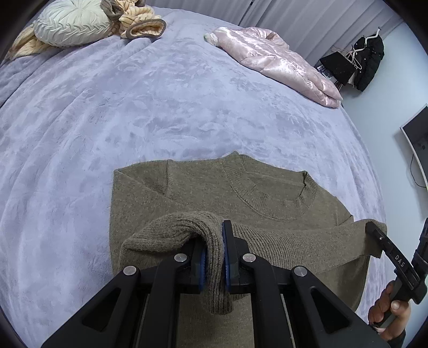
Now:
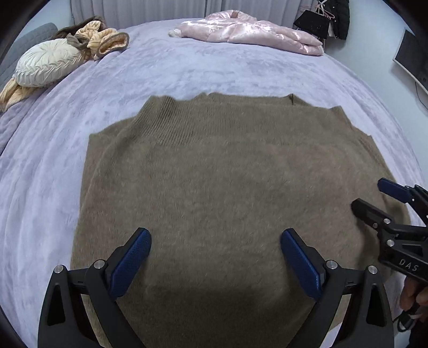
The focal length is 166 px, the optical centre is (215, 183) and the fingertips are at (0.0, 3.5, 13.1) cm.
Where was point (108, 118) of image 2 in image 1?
[134, 145]
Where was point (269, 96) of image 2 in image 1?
[287, 168]
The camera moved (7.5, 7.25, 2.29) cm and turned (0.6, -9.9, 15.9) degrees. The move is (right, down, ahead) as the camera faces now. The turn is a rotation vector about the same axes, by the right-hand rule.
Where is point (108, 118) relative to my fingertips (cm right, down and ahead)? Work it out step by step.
Same point in image 1: (134, 145)
Lens distortion: too large to triangulate
Estimated depth ≈ 18.9 cm
Right of the camera ≈ -15.4 cm
Down from the camera ≈ -9.3 cm
From the fingertips = (right, down, depth) - fingertips = (-15.4, -9.3, 18.9) - (0.0, 3.5, 13.1) = (-15.4, -12.8, 5.8) cm
Between the fingers? no
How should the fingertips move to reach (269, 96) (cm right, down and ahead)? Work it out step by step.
Same point in image 1: (287, 168)
Lens distortion: large, but it has little effect on this depth
With the camera's turn undone = (287, 168) rotated by (-0.6, 9.9, -15.9) degrees = (316, 143)
Disparity in x = 316 - 269 = 47 px
Pixels from centre = 316 - 215 = 101 px
Depth = (focal length * move right - pixels from centre * move ahead) / disparity = (166 * 7.5 - 101 * 2.29) / 47 = (1245 - 231.29) / 47 = 1013.71 / 47 = 21.6 cm
Right of the camera ≈ 8.1 cm
Down from the camera ≈ -13.2 cm
From the fingertips = (right, down, depth) - fingertips = (8.1, -13.2, 21.6) - (0.0, 3.5, 13.1) = (8.1, -16.7, 8.5) cm
Between the fingers? no
